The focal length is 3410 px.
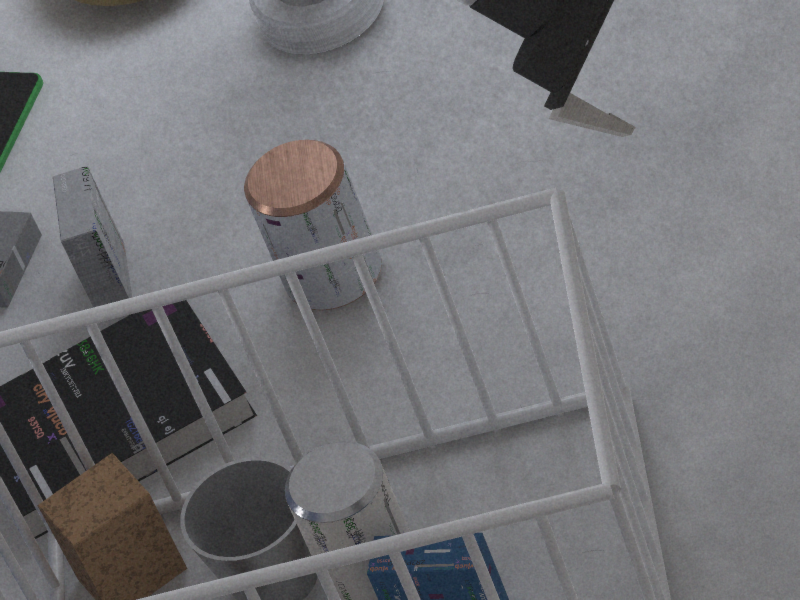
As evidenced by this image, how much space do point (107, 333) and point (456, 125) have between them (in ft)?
1.024

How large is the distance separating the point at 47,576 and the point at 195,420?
156 millimetres

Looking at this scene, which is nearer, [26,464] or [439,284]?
[439,284]

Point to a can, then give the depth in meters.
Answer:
(343, 508), 2.186 meters

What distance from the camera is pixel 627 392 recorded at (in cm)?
233.7

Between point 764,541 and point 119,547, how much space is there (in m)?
0.433

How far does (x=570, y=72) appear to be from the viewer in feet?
7.188

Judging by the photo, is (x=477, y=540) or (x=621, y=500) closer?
(x=621, y=500)

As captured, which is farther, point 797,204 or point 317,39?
point 317,39

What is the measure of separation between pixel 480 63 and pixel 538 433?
379mm

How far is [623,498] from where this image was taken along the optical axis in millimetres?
2108

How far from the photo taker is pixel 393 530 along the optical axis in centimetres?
222.2

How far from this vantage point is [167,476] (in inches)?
92.82

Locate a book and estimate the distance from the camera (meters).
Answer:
(107, 409), 2.431 meters

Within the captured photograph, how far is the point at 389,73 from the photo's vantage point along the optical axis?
2628 millimetres

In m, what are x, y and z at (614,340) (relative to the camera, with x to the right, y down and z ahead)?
(0.150, 0.028, 2.386)

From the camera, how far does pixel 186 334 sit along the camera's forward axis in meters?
2.460

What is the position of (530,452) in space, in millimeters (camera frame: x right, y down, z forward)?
(89, 105, 2338)

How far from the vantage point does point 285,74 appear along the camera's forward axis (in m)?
2.659
